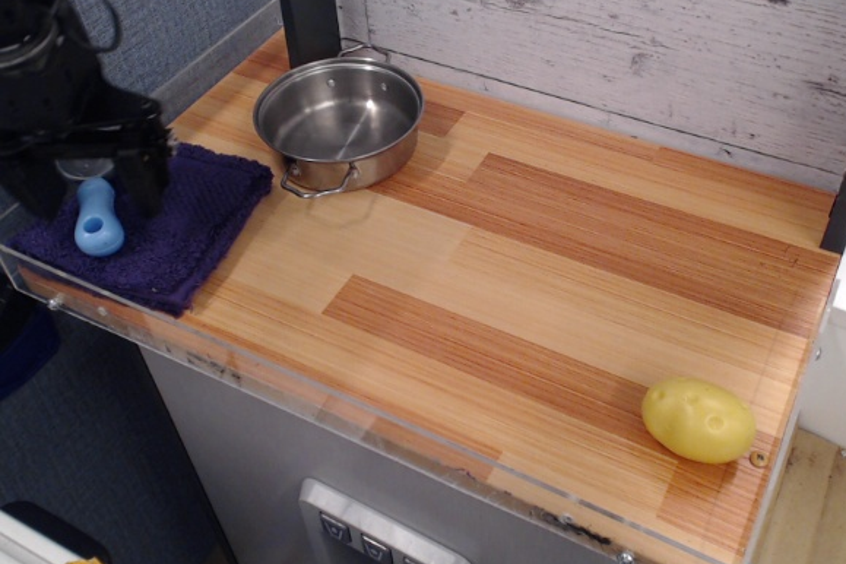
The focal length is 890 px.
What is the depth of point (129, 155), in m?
0.413
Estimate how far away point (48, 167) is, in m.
0.455
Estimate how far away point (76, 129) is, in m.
0.405
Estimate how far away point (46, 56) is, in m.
0.383
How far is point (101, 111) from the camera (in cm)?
40.9
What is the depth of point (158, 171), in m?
0.455
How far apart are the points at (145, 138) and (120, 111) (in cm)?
1.8
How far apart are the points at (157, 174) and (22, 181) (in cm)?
6.2
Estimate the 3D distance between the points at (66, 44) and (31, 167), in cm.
7.4
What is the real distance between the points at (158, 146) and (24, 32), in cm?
7.7
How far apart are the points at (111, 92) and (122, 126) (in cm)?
1.6
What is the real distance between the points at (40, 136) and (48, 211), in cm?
6.1
